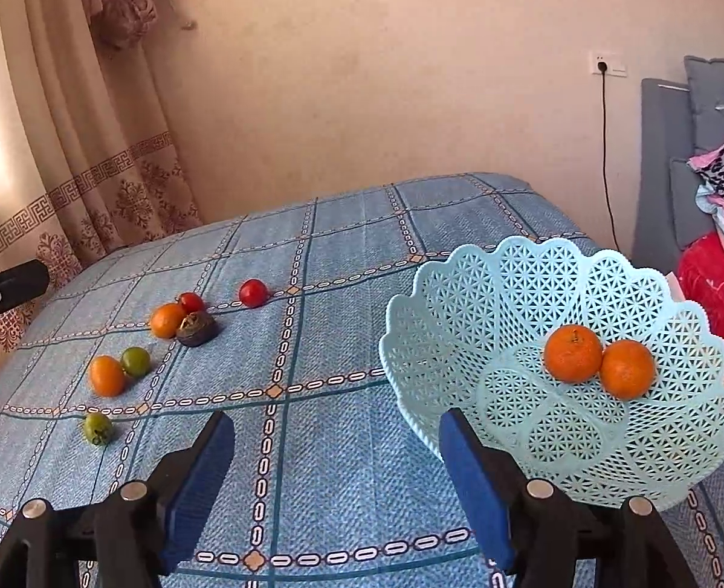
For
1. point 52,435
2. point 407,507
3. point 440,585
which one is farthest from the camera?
point 52,435

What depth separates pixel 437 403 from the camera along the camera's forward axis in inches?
7.59

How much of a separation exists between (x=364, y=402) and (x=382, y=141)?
106.8 centimetres

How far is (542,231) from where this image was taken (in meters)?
0.369

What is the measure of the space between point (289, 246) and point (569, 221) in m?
0.343

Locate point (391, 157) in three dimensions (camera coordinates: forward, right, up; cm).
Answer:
(117.1, 10.1, 45.2)

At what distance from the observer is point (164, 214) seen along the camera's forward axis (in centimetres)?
113.6

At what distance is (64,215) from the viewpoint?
0.600 m

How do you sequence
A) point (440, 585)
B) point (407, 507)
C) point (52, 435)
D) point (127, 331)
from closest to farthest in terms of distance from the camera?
point (440, 585), point (407, 507), point (52, 435), point (127, 331)

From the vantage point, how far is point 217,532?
0.176 m

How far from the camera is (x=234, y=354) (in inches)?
12.24

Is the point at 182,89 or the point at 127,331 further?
the point at 182,89

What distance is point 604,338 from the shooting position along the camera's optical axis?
228mm

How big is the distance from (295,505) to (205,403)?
0.402 feet

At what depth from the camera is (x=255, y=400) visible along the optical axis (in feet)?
0.851

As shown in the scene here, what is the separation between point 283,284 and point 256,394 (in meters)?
0.144

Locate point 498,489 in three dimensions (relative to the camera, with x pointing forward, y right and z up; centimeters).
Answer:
(7.3, 3.2, -4.4)

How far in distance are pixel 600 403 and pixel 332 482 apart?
17.3 cm

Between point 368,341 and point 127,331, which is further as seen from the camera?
point 127,331

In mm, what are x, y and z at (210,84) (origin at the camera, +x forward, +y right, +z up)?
(1004, -478, 695)

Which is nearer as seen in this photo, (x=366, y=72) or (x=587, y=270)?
(x=587, y=270)

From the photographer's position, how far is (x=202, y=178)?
1.186m

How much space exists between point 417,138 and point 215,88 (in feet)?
2.231
